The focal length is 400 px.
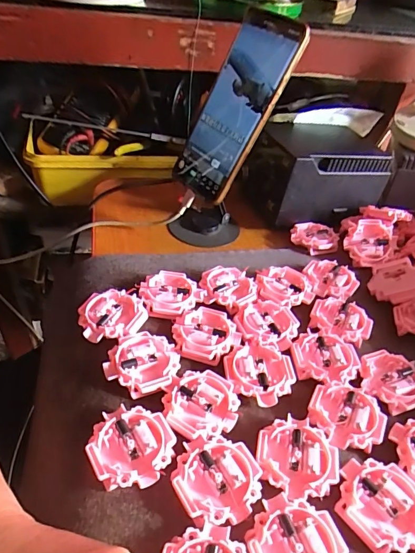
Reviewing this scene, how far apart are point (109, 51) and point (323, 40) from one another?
25.4 centimetres

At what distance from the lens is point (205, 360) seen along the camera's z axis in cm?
31.0

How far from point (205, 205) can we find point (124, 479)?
348 millimetres

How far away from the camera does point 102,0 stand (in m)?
0.43

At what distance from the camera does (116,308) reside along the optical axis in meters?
0.33

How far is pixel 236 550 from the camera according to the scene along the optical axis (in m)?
0.20

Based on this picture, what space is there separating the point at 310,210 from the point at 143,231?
0.19m

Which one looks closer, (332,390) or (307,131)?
(332,390)

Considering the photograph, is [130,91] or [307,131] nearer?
[307,131]

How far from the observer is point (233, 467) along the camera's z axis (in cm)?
23.6

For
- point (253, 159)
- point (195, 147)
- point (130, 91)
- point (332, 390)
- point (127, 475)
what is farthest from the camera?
point (130, 91)

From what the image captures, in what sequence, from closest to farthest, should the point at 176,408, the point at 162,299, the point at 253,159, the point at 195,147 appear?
1. the point at 176,408
2. the point at 162,299
3. the point at 195,147
4. the point at 253,159

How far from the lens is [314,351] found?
326 mm

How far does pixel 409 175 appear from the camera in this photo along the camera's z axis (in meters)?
0.51

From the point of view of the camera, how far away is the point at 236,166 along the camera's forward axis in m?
0.40

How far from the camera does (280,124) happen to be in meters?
0.54

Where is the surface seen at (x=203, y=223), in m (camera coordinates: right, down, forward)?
(-0.005, -0.059, 0.470)

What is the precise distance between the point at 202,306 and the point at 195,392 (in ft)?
0.30

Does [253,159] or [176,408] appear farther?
[253,159]

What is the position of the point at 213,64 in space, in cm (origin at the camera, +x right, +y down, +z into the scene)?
(0.7, -25.1, 51.3)

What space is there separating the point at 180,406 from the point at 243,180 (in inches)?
13.56

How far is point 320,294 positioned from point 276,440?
169 mm

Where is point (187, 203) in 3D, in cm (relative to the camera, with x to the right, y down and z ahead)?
(-2.2, -7.5, 43.3)
